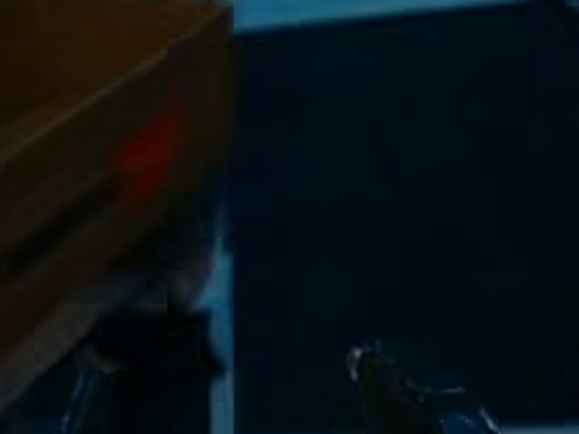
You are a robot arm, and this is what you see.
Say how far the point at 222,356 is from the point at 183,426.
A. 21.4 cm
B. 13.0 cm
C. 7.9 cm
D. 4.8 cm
B. 13.0 cm
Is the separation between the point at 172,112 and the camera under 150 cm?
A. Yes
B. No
A. Yes
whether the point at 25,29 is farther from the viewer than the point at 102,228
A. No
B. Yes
B. Yes
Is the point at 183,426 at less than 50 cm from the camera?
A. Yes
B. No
B. No
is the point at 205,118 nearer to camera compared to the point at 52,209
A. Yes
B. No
B. No
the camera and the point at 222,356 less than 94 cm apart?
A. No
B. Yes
A. No
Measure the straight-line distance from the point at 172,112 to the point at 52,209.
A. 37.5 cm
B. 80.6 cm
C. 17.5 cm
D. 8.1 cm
C. 17.5 cm
